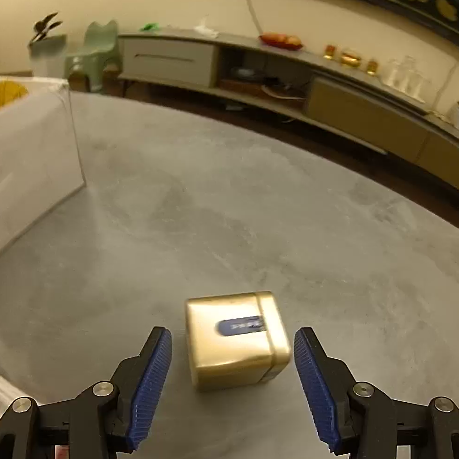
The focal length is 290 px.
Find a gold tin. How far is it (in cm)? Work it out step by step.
Location: (237, 341)
Edge pixels: (187, 346), (287, 334)
Span in pixels = √((287 − 187)² + (346 − 334)²) = 101 px
True span ≈ 5.5 cm
Depth = focal length × true span / span in pixels = 290 × 5.5 / 101 = 15.8 cm
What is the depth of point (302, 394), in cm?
17.6
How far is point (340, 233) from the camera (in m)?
0.283
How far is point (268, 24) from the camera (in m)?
1.182
